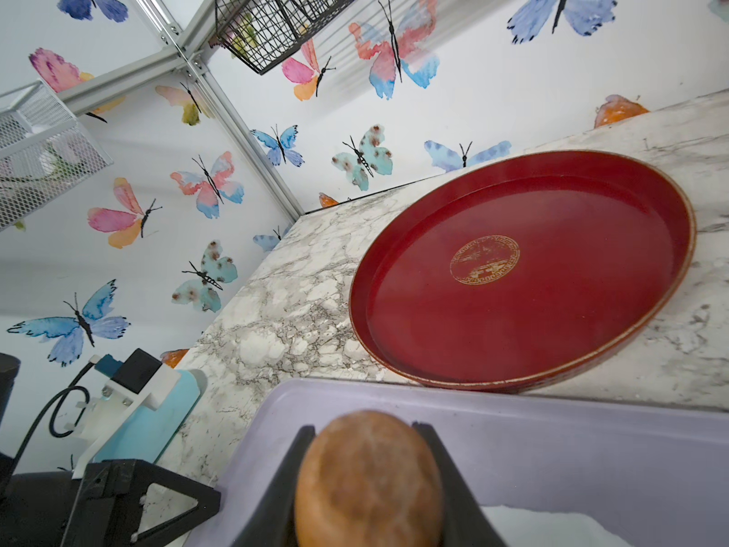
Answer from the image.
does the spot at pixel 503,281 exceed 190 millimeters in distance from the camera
Yep.
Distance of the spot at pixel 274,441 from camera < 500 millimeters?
Yep.
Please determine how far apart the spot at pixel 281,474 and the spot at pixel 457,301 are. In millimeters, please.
256
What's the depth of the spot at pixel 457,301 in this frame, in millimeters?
303
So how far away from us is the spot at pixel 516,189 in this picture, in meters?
0.381
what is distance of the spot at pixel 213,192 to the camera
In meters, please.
0.675
